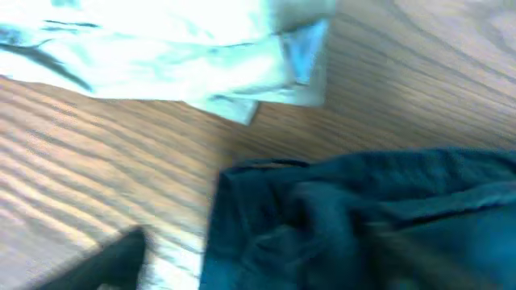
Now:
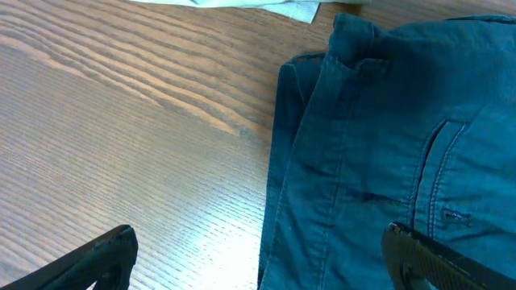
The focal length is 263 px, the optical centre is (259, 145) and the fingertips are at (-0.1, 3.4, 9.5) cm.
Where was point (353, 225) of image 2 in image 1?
out of view
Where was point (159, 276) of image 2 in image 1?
out of view
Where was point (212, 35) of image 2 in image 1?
[115, 130]
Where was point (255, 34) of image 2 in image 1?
[173, 132]
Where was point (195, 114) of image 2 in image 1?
[77, 243]
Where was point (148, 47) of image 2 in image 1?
[25, 140]
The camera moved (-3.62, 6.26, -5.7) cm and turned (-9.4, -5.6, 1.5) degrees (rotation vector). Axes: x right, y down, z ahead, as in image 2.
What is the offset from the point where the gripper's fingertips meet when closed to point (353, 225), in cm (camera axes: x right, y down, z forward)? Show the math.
Match in image 1: out of view, so can't triangulate
Estimated depth ≈ 20.6 cm
Right of the camera = (x − centre x) × depth / focal length = (353 − 259) × 20.6 / 263 = 7.4 cm
Down from the camera = (y − centre y) × depth / focal length = (225 − 145) × 20.6 / 263 = 6.3 cm
Offset = (right, down, depth) − fingertips = (7.4, 6.3, 20.6) − (-0.1, 3.4, 9.5) = (7.5, 2.9, 11.1) cm
Between the fingers? no
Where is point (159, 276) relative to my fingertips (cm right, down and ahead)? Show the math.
Match in image 1: out of view, so can't triangulate
Estimated depth ≈ 22.8 cm
Right of the camera ≈ -8.8 cm
Down from the camera ≈ 11.5 cm
Offset = (right, down, depth) − fingertips = (-8.8, 11.5, 22.8) − (-0.1, 3.4, 9.5) = (-8.7, 8.1, 13.3) cm
Between the fingers? no
